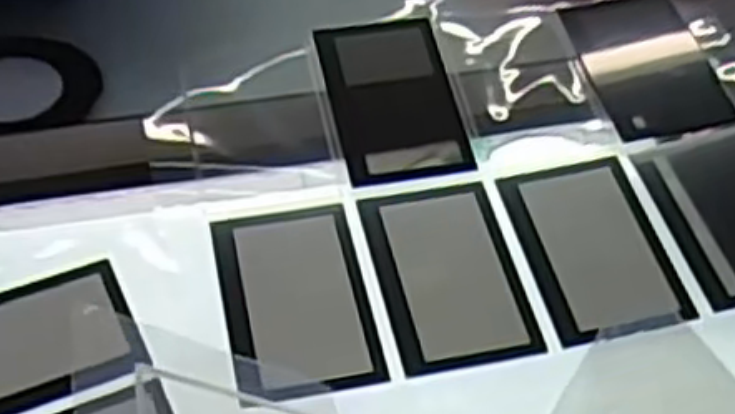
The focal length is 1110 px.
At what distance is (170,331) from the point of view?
1.296 feet

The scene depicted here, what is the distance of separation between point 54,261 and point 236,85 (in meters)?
0.107

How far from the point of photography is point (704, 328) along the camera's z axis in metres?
0.394

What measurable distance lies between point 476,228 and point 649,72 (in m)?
0.119

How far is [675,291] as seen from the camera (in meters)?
0.406

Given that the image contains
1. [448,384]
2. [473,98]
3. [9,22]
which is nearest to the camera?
[448,384]

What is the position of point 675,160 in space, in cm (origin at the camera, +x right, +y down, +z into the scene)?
(12.7, -1.9, 45.3)

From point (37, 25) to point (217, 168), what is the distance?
0.725 feet

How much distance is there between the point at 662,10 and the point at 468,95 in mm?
108

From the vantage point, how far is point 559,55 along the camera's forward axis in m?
0.496

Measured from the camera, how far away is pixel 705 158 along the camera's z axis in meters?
0.452

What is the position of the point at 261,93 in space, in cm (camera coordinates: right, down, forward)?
(-4.4, -4.8, 47.3)

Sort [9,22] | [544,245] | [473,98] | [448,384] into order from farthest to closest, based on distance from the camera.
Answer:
[9,22] > [473,98] > [544,245] > [448,384]

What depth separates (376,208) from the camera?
1.438 ft

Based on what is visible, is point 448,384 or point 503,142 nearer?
point 448,384

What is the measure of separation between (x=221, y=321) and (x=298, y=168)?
8.0cm

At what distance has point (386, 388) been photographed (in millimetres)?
382

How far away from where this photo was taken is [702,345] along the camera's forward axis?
38.9 centimetres

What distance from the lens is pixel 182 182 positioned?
44.6 cm

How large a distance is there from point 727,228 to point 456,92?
127 millimetres

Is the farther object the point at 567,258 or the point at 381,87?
the point at 381,87

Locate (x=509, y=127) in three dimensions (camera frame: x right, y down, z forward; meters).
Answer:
(0.060, -0.034, 0.467)

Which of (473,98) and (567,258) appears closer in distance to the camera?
(567,258)
